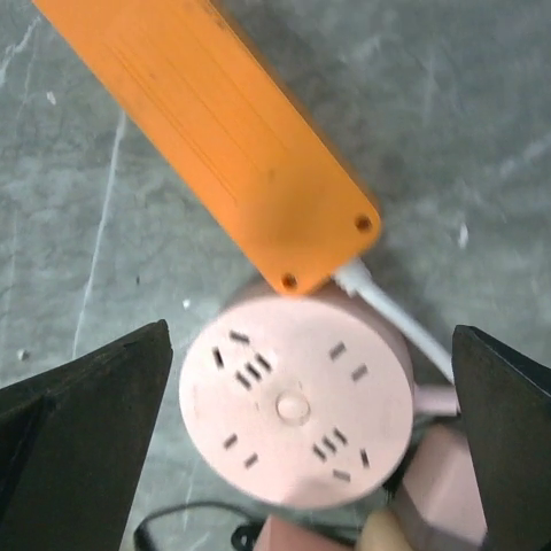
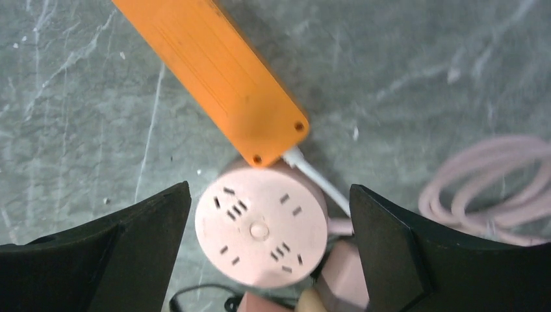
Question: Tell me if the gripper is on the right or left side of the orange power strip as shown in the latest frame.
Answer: right

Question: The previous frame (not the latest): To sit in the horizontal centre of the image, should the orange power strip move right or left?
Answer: right

